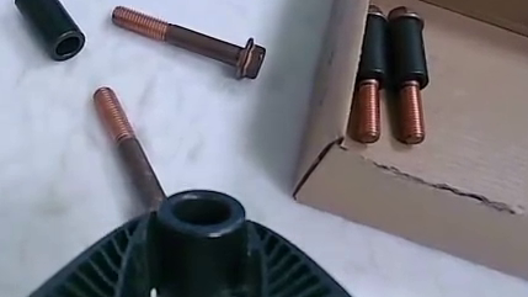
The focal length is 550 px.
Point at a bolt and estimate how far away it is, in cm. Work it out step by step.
Location: (246, 59)
Edges: (133, 10), (260, 65)
Size in the image = sqrt((260 - 133)**2 + (65 - 10)**2) = 138 px
True size ~ 6.6 cm
Depth = focal length * true size / size in the image = 550 * 6.6 / 138 = 26.3 cm
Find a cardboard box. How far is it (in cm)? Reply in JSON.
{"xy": [520, 158], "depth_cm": 27.3}
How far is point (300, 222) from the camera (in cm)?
23.4
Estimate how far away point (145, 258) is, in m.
0.12
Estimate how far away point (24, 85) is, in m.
0.24
